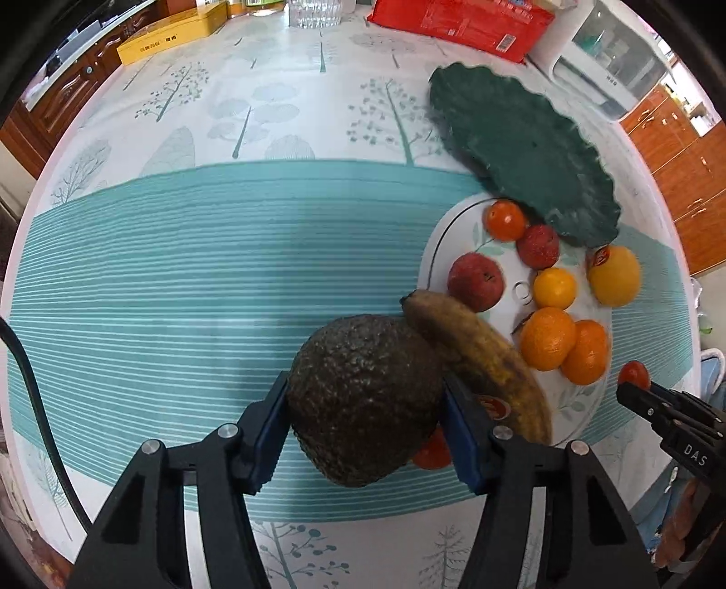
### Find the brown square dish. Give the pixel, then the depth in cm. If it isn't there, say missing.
missing

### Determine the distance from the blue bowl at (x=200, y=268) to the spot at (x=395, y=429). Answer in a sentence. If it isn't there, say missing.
missing

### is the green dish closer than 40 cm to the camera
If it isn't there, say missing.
yep

